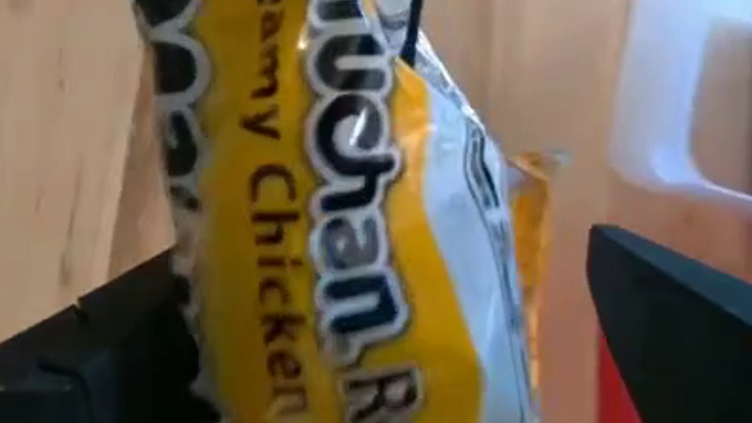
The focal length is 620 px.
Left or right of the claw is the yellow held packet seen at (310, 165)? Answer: Left
